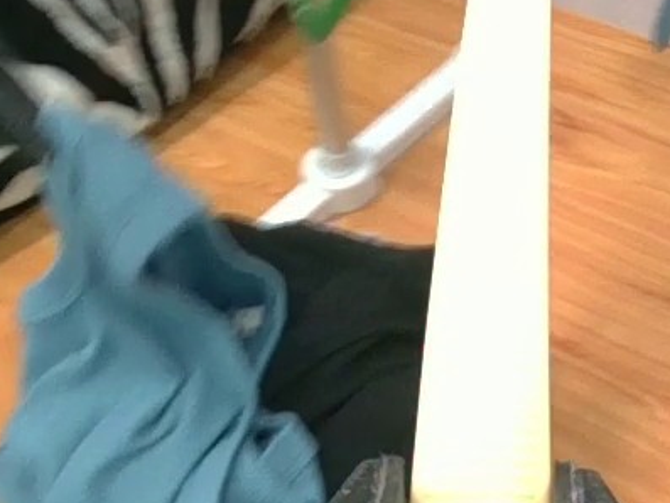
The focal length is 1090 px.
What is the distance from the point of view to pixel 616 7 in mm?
972

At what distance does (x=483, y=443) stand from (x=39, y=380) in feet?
1.568

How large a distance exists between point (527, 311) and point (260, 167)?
783 mm

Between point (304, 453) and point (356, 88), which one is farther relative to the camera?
point (356, 88)

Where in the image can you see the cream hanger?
[498, 139]

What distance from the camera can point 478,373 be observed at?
0.456ft

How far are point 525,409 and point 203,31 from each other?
844 mm

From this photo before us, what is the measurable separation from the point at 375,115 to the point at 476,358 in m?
0.815

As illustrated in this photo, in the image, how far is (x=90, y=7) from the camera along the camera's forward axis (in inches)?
34.34

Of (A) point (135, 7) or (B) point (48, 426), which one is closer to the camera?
(B) point (48, 426)

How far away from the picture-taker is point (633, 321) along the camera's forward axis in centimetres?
73.9

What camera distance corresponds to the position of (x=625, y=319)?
0.743 metres

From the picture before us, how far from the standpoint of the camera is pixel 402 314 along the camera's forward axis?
1.886 ft

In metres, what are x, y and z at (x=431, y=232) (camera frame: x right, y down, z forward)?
(0.076, -0.014, 0.834)

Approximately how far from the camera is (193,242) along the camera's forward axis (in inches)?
20.04

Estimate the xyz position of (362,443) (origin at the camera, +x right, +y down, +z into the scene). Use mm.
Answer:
(14, 93, 526)

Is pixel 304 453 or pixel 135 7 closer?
pixel 304 453

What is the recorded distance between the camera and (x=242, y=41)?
38.79 inches
